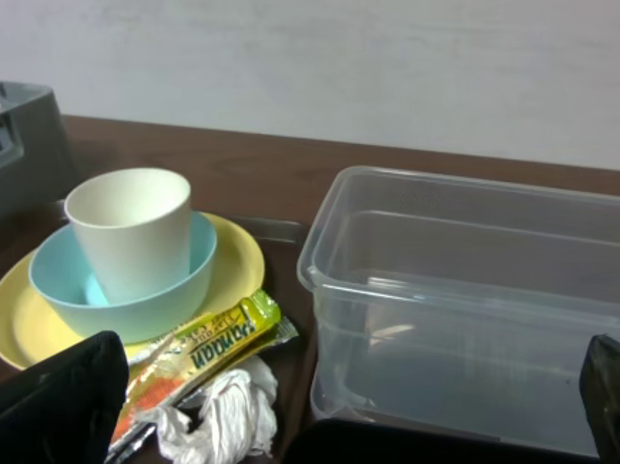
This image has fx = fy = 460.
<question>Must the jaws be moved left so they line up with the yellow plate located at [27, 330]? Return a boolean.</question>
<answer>True</answer>
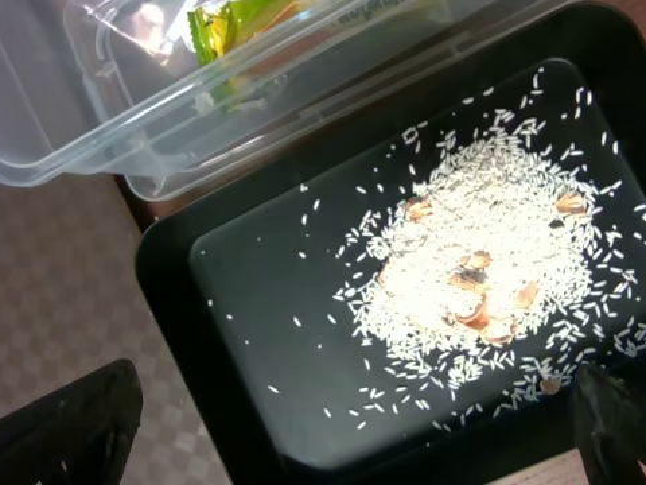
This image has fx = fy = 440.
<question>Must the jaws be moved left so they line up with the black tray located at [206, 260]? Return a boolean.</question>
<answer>True</answer>
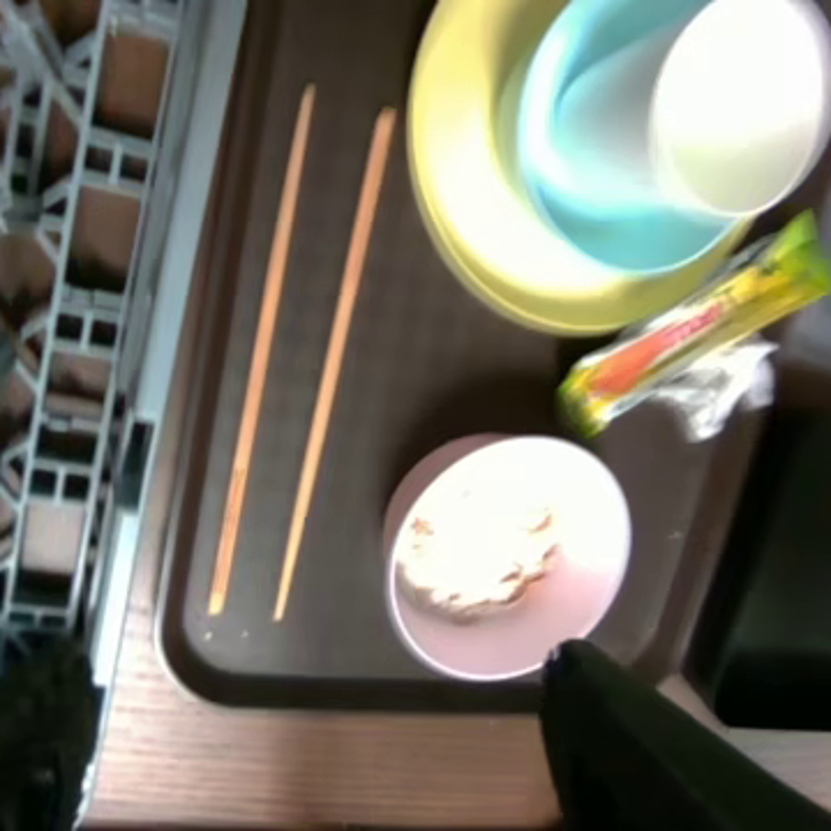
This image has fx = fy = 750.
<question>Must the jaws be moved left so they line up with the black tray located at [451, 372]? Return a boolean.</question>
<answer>False</answer>
